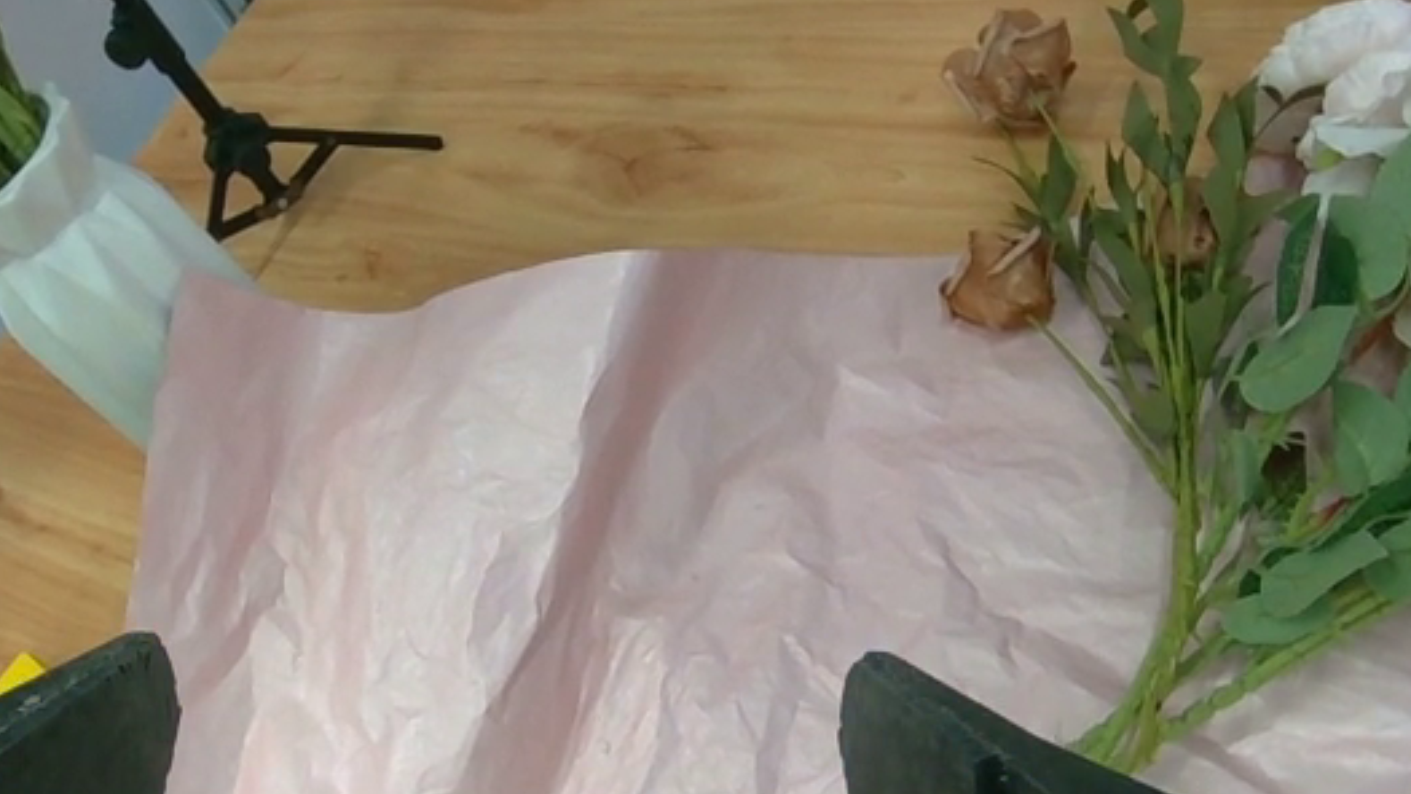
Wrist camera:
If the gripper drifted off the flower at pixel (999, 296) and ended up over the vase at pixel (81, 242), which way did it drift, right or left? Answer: left
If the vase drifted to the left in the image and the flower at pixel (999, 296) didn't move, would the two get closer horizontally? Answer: no
